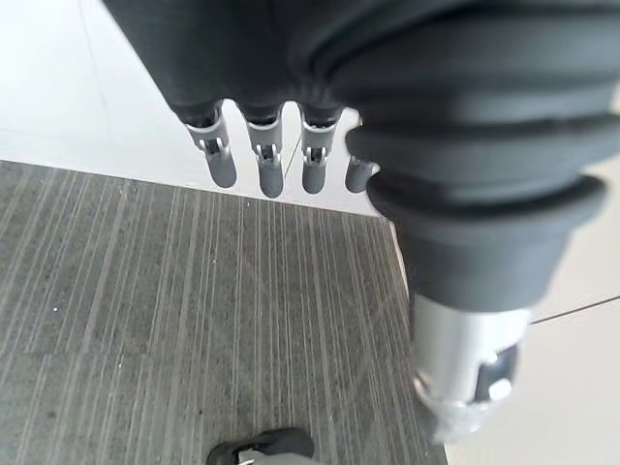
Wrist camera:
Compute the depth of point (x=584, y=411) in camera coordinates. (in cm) Around 42.8 cm.
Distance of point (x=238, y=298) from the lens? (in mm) Around 677 mm.
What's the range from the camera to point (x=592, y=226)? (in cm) Around 43.9 cm.
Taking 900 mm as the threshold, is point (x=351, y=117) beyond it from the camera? No.
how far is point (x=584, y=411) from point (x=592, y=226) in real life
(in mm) Around 268 mm.
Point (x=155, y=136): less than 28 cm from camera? No.
